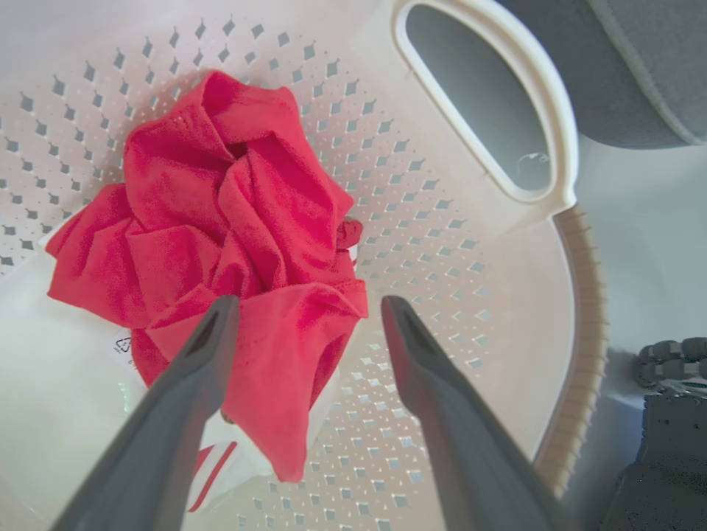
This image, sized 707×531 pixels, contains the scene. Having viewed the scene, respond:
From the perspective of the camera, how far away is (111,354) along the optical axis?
20.7cm

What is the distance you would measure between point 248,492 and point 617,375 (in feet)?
1.283

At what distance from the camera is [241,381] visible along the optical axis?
0.376 ft

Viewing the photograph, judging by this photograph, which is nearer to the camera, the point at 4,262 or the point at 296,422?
the point at 296,422

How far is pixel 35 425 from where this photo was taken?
18.0 cm

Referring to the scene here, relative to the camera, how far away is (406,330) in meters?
0.088

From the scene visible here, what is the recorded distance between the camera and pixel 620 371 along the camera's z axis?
0.406 meters

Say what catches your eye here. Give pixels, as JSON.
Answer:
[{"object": "basket", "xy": [473, 279]}]

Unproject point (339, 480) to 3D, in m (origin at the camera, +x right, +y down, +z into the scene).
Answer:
(-0.007, 0.106, 0.180)

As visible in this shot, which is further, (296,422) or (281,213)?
(281,213)

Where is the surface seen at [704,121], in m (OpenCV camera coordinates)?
(0.268, -0.110, 0.285)

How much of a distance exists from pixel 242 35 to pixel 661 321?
1.855 feet

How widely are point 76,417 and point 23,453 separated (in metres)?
0.030

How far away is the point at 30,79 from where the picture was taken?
107 mm

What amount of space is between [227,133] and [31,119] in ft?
0.236

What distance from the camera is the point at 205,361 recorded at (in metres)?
0.078

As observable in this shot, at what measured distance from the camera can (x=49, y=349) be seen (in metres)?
0.189

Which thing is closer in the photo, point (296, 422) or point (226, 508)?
point (296, 422)
